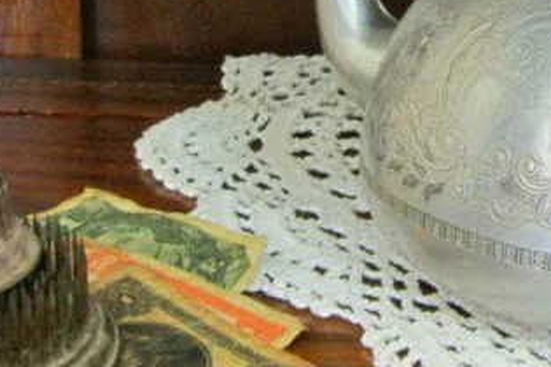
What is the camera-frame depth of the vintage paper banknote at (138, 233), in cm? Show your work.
Edges: (48, 209), (255, 274)
Actual size parallel to the image plane ≈ 9.7 cm
Size in the image = √((255 − 48)² + (274 − 209)²) = 217 px
Focal length ≈ 1280 px
Distance = focal length × actual size / size in the image = 1280 × 9.7 / 217 = 57.2 cm
